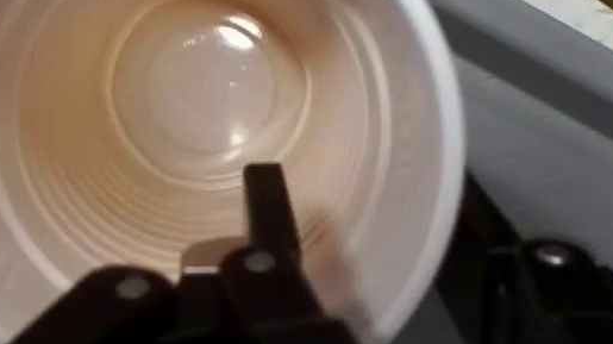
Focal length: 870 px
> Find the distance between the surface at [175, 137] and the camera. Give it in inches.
9.3 inches.
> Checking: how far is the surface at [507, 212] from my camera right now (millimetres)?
265 millimetres.
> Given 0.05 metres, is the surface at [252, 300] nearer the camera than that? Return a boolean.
False
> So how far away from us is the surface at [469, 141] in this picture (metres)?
0.261 metres.
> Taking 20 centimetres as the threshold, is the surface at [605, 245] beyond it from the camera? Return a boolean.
True
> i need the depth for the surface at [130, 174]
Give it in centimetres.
22.4 centimetres.
